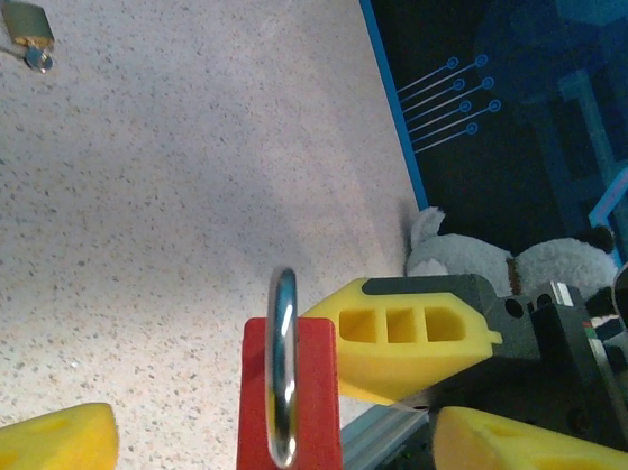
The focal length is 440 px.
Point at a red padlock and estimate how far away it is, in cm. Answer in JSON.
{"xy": [289, 462], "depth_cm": 8.0}
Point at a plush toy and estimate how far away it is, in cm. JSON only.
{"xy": [579, 260], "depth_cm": 47.9}
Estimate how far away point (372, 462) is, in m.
0.440
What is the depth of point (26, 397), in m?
0.236
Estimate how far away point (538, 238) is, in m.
0.634
